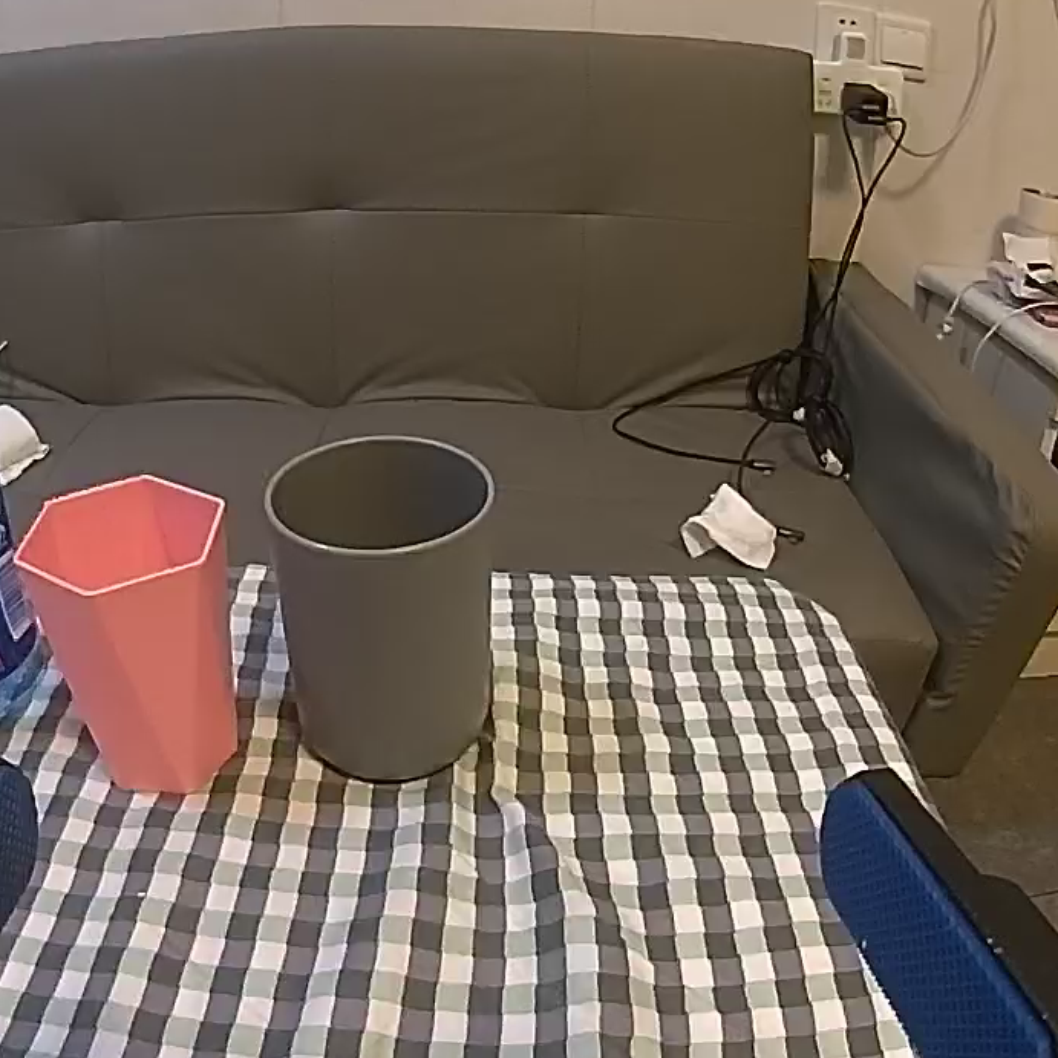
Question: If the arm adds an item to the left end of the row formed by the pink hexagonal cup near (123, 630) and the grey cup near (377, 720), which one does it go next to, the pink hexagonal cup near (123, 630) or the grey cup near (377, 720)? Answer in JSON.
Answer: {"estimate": "the pink hexagonal cup"}

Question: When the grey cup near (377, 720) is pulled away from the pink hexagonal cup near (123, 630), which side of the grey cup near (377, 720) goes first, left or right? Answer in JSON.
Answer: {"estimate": "right"}

